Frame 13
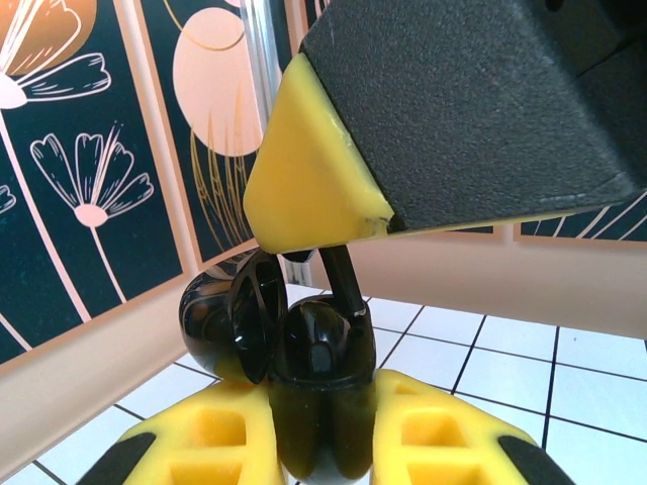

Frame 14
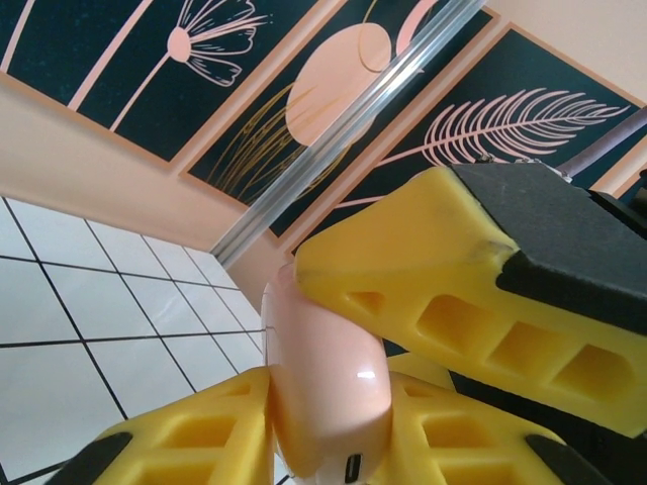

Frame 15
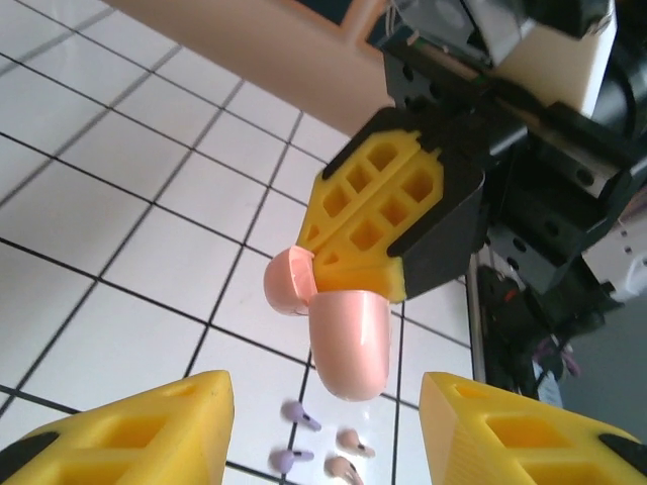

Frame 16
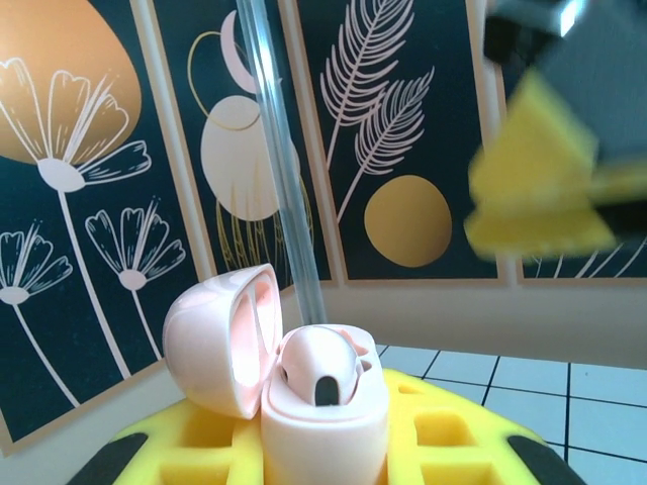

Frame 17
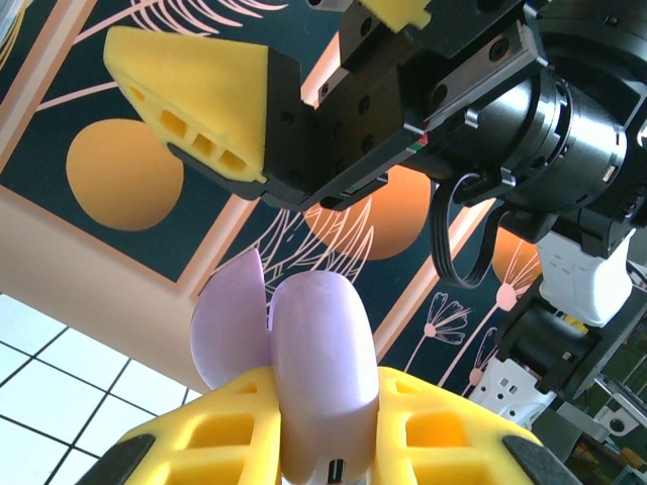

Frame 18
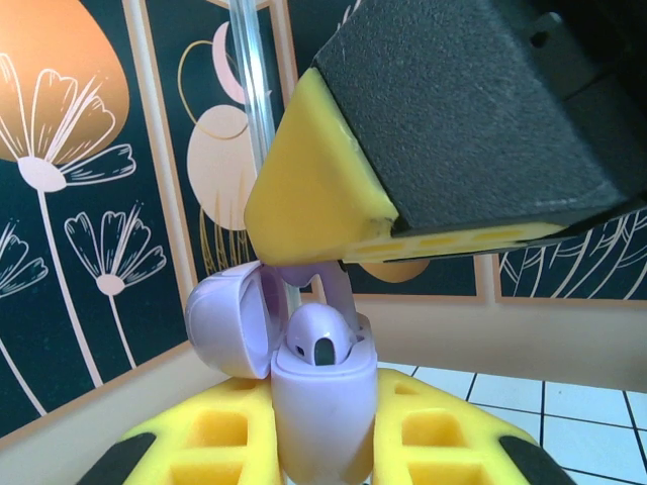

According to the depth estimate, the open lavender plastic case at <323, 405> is 3 in from the camera.
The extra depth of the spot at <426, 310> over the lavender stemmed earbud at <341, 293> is 27 in.
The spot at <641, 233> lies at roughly 23 in from the camera.
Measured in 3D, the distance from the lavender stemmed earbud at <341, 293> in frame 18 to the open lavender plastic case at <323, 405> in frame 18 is 1 in.
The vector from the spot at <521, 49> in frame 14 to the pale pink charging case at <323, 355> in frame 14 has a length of 34 in.
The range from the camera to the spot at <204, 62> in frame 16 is 29 in.
